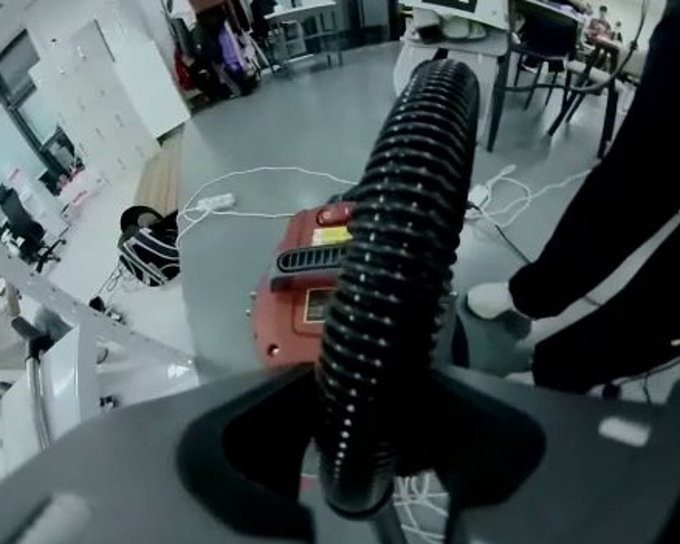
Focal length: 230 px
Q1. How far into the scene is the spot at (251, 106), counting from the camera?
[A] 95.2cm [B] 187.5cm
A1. B

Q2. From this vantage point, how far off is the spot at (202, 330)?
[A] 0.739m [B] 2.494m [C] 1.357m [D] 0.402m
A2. A

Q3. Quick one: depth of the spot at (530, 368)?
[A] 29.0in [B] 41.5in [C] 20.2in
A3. C

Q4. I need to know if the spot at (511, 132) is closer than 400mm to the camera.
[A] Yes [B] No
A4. B

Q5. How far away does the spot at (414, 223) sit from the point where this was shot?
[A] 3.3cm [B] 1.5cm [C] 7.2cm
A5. C

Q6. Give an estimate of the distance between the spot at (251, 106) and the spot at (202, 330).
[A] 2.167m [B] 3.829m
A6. A

